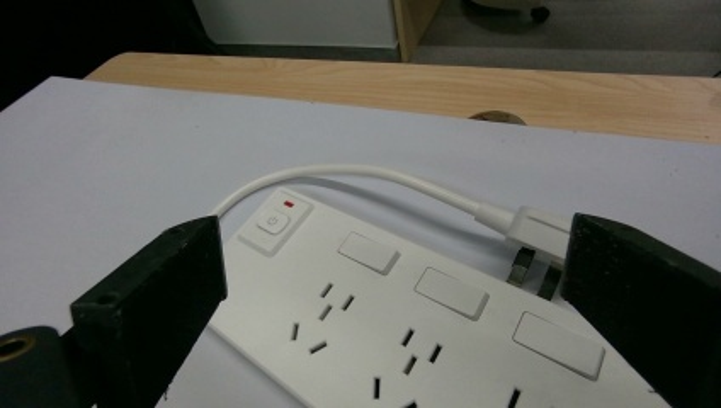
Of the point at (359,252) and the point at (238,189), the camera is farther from the point at (238,189).
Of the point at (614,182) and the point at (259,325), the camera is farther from the point at (614,182).
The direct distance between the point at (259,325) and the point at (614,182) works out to 20.7 cm.
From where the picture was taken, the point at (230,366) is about 18.6 cm away.
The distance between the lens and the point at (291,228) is 20.0 cm.
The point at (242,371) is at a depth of 18.3 cm.
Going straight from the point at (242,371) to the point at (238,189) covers 12.2 cm.
